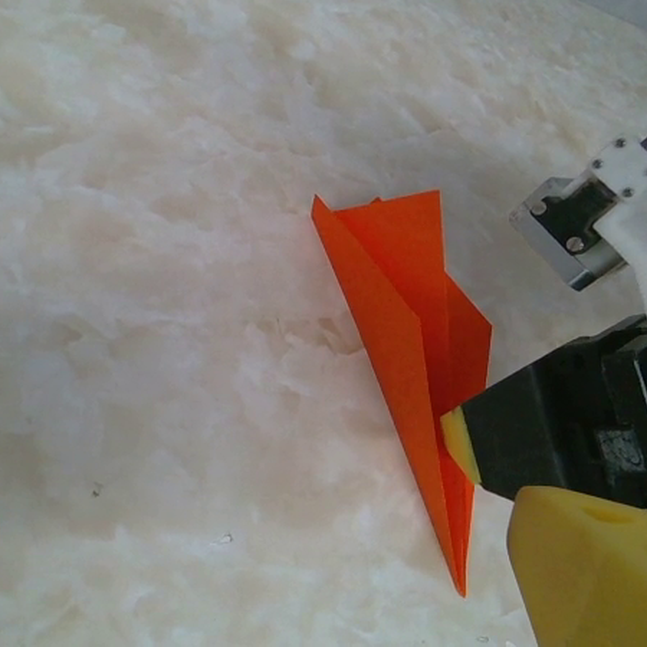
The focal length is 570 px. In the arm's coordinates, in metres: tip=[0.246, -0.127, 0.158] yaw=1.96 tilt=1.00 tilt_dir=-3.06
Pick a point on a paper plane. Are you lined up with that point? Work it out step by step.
Paper plane: pixel (407, 344)
Spot straight below the gripper: (86, 557)
Error right in the picture ≈ 0.132 m
Error up in the picture ≈ 0.097 m
Picture right, in the arm's axes = (cos(yaw), sin(yaw)) = (cos(1.96), sin(1.96)) = (-0.379, 0.925)
Picture up, in the arm's axes = (-sin(yaw), cos(yaw)) = (-0.925, -0.379)
Move = error right · picture right + error up · picture up = 0.132 · (-0.379, 0.925) + 0.097 · (-0.925, -0.379) = (-0.140, 0.085) m
Goal = tip + move = (0.246, -0.127) + (-0.140, 0.085) = (0.106, -0.042) m
Distance to move = √((-0.140)² + 0.085²) = 0.164 m
Lined up (within 0.02 m)? 0.164 ≥ 0.02, so no
